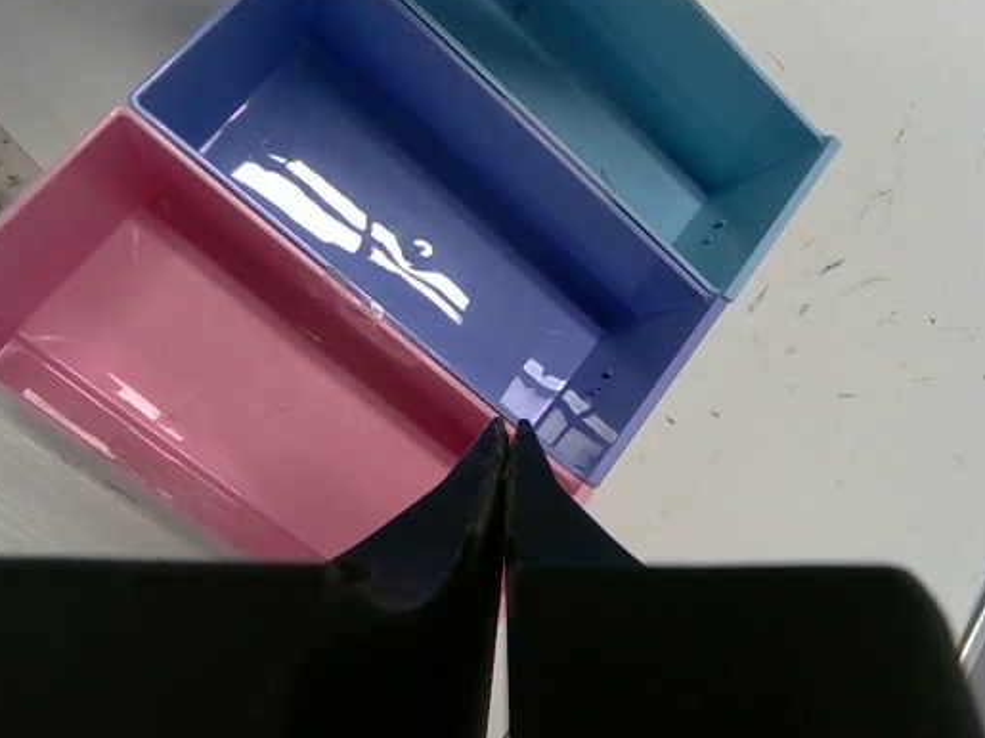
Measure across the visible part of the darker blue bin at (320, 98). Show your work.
True size: about 16.5 cm
Opposite edges: (222, 12), (667, 385)
Apparent size = sqrt((667 - 222)^2 + (385 - 12)^2) = 581 px
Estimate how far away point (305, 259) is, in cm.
20.3
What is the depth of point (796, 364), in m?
0.34
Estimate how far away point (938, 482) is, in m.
0.36
